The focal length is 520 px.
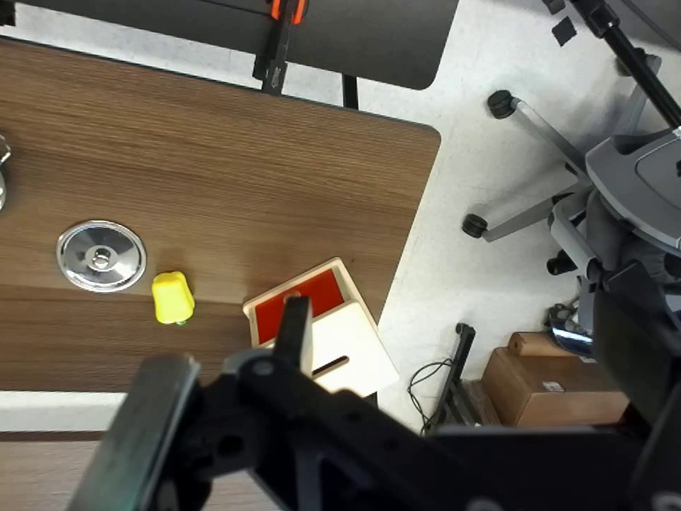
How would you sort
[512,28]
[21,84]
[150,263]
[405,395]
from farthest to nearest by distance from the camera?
[405,395], [512,28], [150,263], [21,84]

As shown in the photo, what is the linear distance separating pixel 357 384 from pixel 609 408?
169.2cm

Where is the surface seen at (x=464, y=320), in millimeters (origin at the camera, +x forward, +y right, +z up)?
(1867, 450, -236)

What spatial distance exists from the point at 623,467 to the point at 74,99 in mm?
594

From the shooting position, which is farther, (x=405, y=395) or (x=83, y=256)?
(x=405, y=395)

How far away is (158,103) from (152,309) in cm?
26.4

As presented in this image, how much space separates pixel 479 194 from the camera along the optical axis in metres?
1.607

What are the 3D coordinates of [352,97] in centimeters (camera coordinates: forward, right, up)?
(97.9, 2.3, 29.6)

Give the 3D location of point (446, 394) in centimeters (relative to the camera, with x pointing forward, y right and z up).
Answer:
(203.4, 42.0, -55.2)

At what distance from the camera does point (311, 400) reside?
100 mm

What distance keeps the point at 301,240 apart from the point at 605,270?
2.323 ft

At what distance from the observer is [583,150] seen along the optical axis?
1603mm

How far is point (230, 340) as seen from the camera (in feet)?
2.393

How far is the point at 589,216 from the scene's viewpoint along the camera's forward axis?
1106mm

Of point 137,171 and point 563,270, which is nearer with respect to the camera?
point 137,171

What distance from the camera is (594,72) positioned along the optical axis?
1464 mm

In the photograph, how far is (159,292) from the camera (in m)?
0.641

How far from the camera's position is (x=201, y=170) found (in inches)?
23.91

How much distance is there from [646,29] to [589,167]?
2.075 ft

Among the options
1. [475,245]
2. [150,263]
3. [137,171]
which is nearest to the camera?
[137,171]

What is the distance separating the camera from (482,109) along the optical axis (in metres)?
1.467

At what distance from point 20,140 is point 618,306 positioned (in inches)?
23.52

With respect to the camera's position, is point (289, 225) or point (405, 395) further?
point (405, 395)
